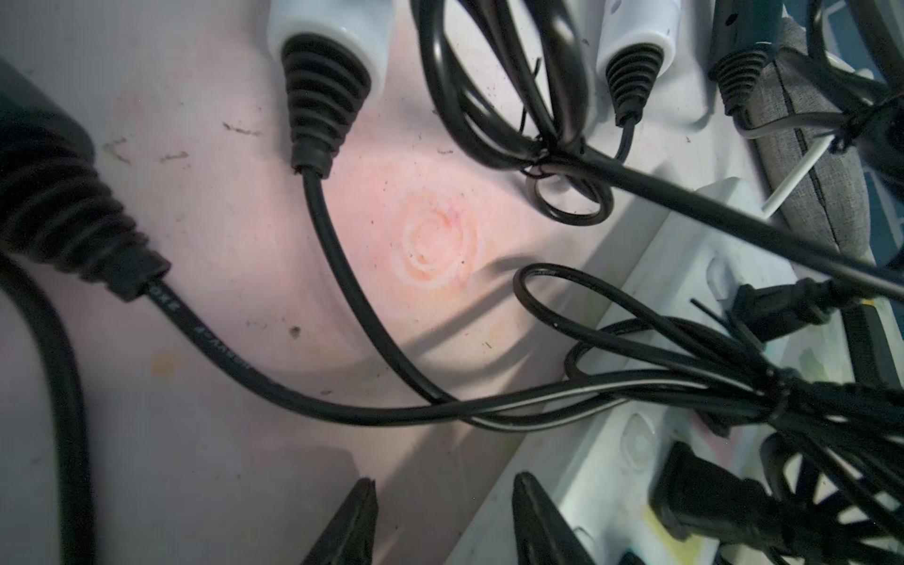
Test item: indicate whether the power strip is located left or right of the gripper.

right

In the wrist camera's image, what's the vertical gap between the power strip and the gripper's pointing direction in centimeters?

up by 0.7

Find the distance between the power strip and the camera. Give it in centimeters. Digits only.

9.3

